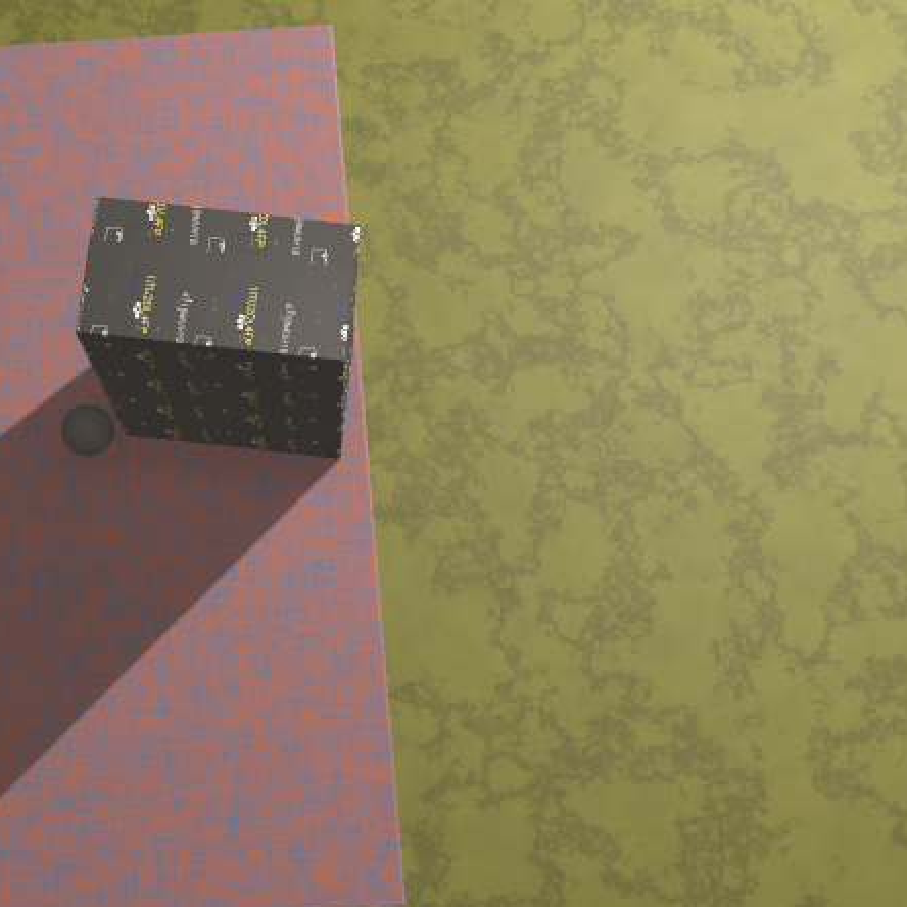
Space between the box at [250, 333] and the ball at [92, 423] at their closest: 6 millimeters
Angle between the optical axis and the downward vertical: 14 degrees
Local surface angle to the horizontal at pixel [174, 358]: 90 degrees
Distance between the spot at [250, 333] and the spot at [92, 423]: 234 millimeters
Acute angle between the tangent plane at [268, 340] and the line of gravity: 90 degrees
